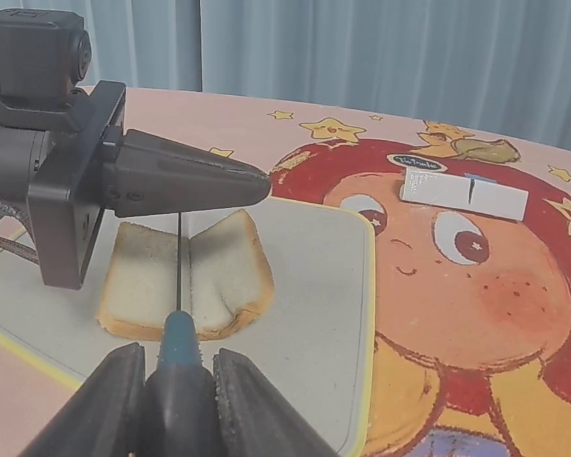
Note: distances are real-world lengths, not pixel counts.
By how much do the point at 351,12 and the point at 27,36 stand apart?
3.087 ft

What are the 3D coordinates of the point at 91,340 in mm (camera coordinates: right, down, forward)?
(-98, 63, 157)

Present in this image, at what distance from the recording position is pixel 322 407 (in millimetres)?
153

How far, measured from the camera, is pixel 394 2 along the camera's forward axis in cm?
80.7

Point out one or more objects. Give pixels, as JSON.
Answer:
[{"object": "bread", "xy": [138, 289]}]

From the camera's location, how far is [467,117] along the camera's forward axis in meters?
0.94

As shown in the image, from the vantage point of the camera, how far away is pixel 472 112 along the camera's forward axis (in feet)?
3.02

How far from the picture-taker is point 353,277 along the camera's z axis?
0.22 meters

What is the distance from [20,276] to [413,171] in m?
0.32

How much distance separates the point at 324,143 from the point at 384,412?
0.31m

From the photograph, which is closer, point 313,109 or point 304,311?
point 304,311

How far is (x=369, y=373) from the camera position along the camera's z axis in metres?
0.17

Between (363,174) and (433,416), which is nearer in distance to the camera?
(433,416)

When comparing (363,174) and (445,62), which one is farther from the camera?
(445,62)

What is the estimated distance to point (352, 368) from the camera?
0.562 feet

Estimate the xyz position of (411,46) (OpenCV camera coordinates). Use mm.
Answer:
(370, -475, 857)

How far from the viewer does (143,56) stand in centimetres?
96.3

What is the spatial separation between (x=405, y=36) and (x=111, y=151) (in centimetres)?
96.8
